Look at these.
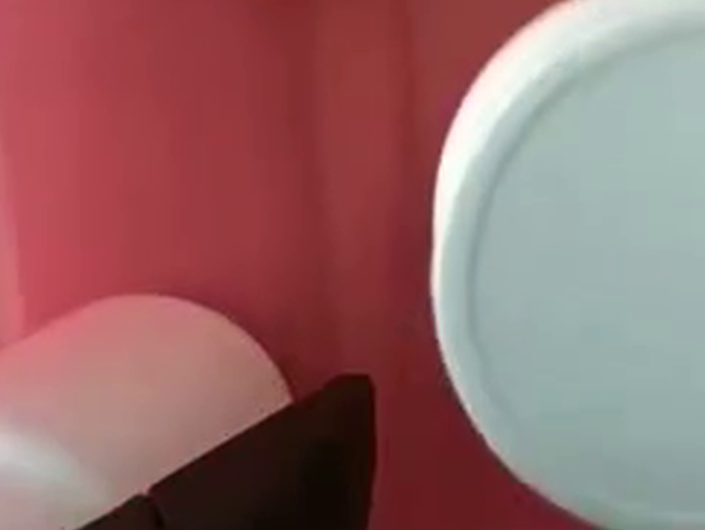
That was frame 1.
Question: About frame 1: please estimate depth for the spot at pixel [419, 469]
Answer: 13.9 cm

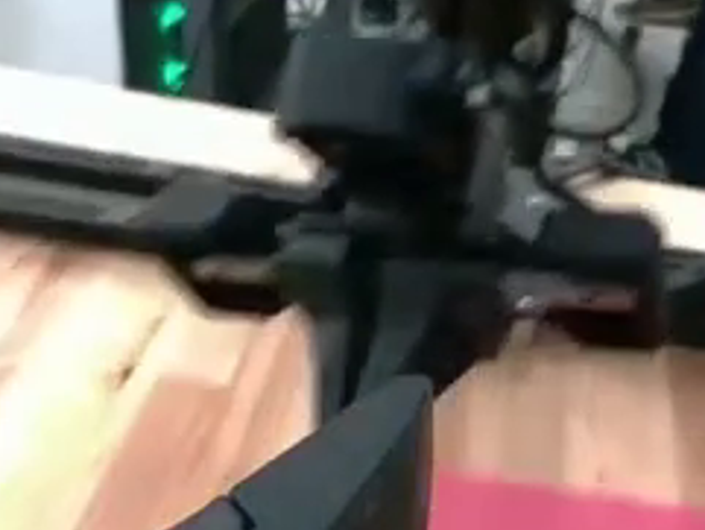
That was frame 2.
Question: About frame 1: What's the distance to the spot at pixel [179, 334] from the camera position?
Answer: 12.7 cm

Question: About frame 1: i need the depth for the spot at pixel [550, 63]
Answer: 5.7 cm

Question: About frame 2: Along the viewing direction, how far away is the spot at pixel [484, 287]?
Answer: 31.0 cm

